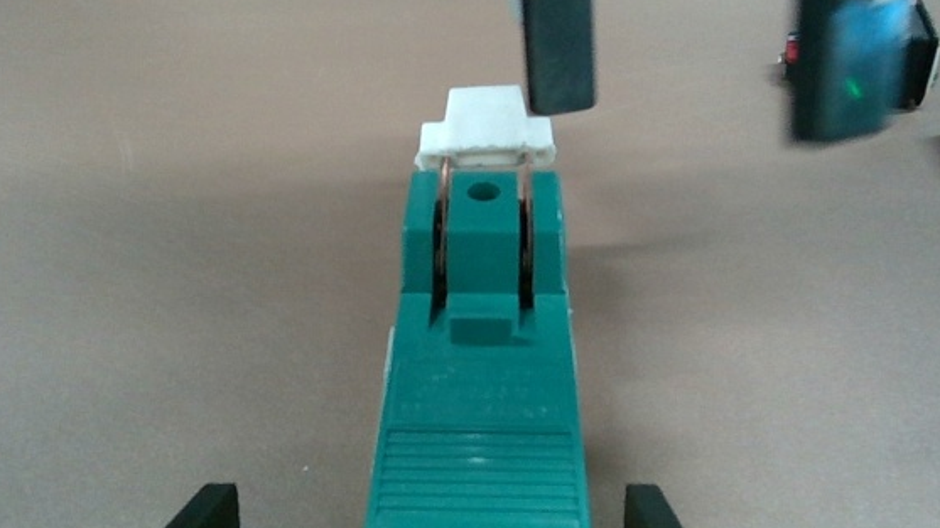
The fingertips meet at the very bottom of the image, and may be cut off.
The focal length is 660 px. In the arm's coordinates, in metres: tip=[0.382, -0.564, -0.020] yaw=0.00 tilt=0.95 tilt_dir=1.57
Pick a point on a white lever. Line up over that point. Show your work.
White lever: pixel (486, 127)
Where the gripper would land: (431, 524)
Offset right in the image ≈ 0.017 m
Offset up in the image ≈ 0.088 m
Image right, in the arm's axes = (cos(yaw), sin(yaw)) = (cos(0.00), sin(0.00)) = (1.000, 0.000)
Image up, in the arm's axes = (-sin(yaw), cos(yaw)) = (0.000, 1.000)
Move = offset right * image right + offset up * image up = 0.017 * (1.000, 0.000) + 0.088 * (0.000, 1.000) = (0.017, 0.088) m
New position = tip + move = (0.382, -0.564) + (0.017, 0.088) = (0.399, -0.476) m
Length of the move = sqrt(0.017^2 + 0.088^2) = 0.090 m
Lined up before moving (within 0.02 m)? 0.090 >= 0.02, so no
